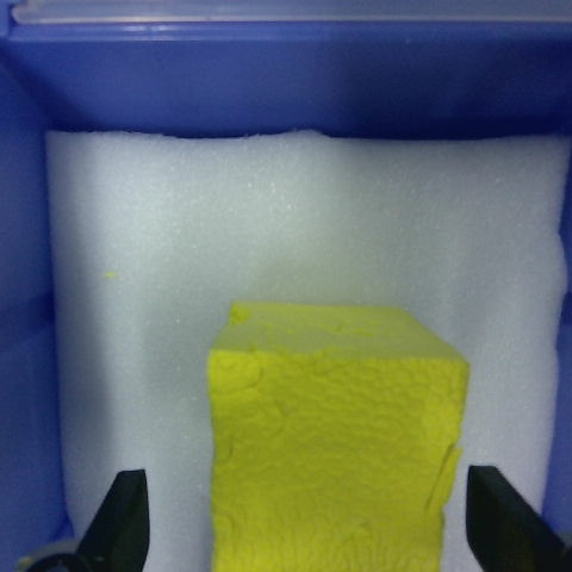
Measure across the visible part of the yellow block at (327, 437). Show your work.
Real size ≈ 6.1 cm
Edges: (213, 437), (459, 437)
Size in the image = 459 - 213 = 246 px
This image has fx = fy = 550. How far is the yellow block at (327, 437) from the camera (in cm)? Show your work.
Distance from the camera = focal length · real size / size in the image = 550 · 6.1 / 246 = 13.6 cm
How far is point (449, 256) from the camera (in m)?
0.191
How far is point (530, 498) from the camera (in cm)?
20.5
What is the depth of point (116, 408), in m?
0.203
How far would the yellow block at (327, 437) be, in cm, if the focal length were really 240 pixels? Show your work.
Distance from the camera = focal length · real size / size in the image = 240 · 6.1 / 246 = 6.0 cm
